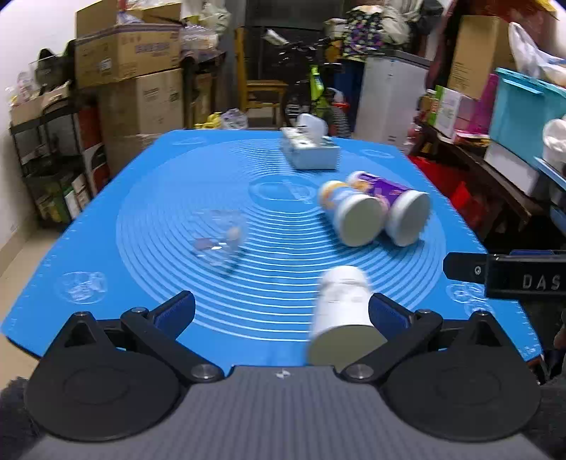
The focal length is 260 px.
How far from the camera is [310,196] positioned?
0.436m

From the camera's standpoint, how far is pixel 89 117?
0.873 metres

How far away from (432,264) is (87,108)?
52.88 inches

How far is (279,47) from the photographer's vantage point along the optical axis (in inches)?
48.12

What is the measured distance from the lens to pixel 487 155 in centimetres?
72.3

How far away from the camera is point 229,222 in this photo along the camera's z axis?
1.188ft

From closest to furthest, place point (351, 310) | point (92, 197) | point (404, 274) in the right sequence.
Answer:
point (351, 310)
point (404, 274)
point (92, 197)

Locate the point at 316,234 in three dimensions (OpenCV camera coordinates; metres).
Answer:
(0.044, 0.005, 0.356)

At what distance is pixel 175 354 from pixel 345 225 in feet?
0.902

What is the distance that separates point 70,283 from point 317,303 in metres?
0.290

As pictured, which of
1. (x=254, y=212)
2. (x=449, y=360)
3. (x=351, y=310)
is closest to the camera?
(x=449, y=360)

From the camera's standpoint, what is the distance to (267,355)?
213 mm

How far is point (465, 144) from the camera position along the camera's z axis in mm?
829

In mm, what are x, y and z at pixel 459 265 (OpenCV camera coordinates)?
(113, 22, 142)

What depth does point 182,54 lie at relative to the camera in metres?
1.065

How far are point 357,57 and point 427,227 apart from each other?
1966mm

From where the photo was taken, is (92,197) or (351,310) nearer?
(351,310)

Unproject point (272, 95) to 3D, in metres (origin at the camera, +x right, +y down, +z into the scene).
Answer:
(-0.103, -1.247, 2.203)

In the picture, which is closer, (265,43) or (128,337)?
(128,337)

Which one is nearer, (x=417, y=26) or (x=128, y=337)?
(x=128, y=337)

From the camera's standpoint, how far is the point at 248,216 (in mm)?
379

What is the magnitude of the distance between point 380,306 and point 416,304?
18.1 cm

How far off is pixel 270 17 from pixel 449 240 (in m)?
3.260
